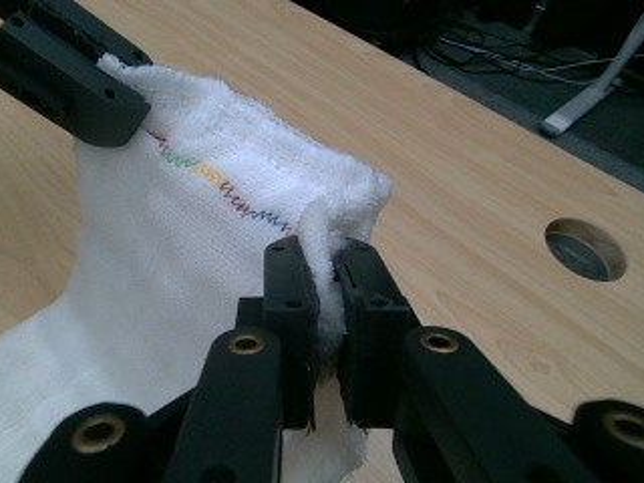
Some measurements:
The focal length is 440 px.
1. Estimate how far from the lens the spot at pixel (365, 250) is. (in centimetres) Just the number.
9.7
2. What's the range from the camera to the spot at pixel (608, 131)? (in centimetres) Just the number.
156.8
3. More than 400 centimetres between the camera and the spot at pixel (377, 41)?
No
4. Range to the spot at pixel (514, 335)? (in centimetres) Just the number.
24.3
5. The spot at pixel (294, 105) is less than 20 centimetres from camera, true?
No
